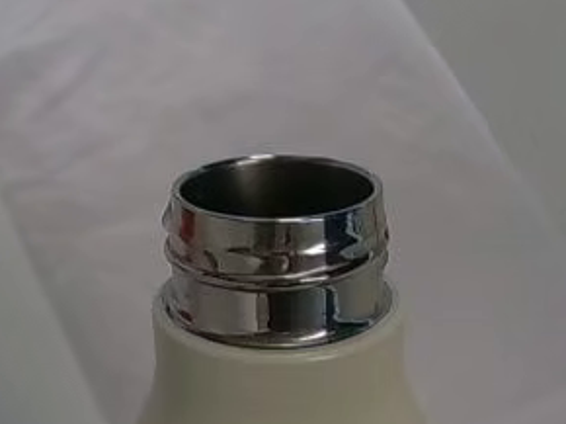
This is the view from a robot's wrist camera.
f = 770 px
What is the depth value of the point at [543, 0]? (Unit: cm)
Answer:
80.1
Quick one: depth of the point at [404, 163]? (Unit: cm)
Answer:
53.4
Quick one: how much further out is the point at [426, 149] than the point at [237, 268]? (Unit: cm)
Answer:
39.9
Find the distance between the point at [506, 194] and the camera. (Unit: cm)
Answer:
51.6
